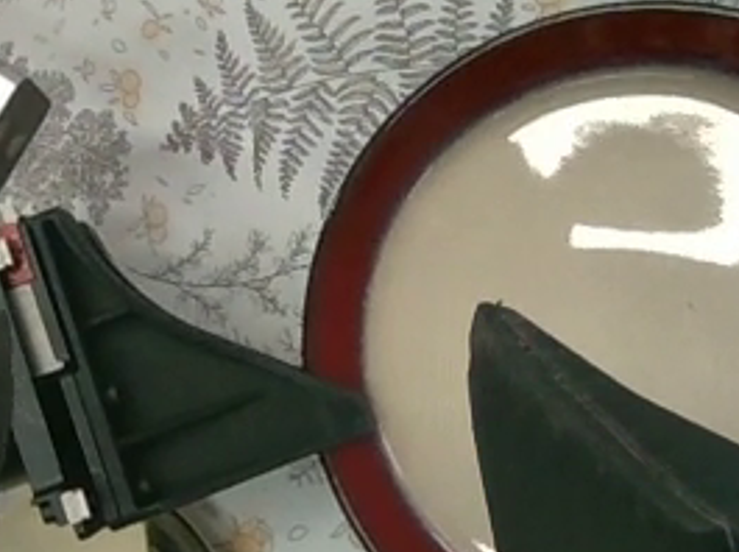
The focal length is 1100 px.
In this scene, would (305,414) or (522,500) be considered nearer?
(522,500)

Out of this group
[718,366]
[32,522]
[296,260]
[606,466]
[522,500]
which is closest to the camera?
[606,466]

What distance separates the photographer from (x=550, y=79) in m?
0.347

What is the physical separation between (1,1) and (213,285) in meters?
0.185

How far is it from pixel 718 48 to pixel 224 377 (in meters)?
0.176

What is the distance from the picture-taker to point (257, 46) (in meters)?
0.423

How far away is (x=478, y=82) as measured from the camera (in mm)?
348

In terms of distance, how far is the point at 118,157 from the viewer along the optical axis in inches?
17.83

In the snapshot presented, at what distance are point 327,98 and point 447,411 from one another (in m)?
0.126

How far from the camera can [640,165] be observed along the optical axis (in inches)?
13.31

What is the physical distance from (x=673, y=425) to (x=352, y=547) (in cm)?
29.9

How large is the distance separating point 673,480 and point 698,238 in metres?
0.252

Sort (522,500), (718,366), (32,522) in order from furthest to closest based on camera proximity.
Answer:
(32,522) → (718,366) → (522,500)

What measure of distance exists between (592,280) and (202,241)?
6.29 inches

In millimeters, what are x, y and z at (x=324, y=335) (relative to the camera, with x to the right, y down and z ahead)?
(-15, 19, 366)

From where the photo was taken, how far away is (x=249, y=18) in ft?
1.395

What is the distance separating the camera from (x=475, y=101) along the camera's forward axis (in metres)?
0.353

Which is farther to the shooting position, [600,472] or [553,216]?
[553,216]

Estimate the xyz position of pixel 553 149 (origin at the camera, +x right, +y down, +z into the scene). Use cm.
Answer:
(5.7, -4.0, 34.9)

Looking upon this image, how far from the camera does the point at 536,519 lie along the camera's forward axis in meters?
0.120

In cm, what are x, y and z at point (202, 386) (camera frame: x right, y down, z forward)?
(-5.3, 3.4, 34.4)

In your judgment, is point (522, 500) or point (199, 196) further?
point (199, 196)

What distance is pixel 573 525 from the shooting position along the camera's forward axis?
10.7 cm
